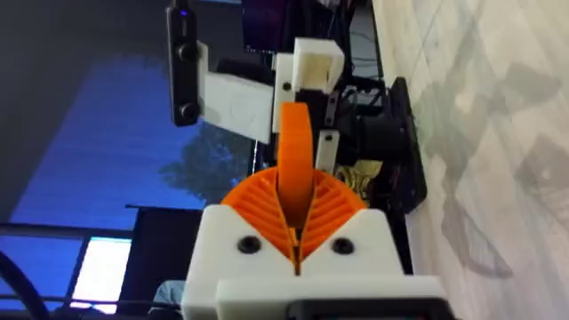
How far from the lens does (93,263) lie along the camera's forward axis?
2203 mm

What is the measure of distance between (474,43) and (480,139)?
4.00 inches

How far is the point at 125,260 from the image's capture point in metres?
2.231

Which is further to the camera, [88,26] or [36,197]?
[88,26]

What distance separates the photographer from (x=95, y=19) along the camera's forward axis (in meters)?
2.776

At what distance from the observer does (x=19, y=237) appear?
2.197 m

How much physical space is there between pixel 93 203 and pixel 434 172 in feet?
8.170

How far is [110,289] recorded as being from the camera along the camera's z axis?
216.6 cm

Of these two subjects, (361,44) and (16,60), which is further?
(16,60)

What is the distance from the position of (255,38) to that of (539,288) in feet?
6.753

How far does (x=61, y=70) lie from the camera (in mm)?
2592

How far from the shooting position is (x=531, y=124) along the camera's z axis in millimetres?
249

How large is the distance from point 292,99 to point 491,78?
18.5cm

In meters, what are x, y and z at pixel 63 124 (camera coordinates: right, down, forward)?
(-1.700, -0.227, 2.453)

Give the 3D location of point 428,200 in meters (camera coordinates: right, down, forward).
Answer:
(0.169, 0.055, 0.393)

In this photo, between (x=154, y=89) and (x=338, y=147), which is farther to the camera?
(x=154, y=89)

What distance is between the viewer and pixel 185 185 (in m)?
2.415

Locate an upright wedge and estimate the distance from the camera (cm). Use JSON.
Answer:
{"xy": [296, 160], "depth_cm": 15.3}
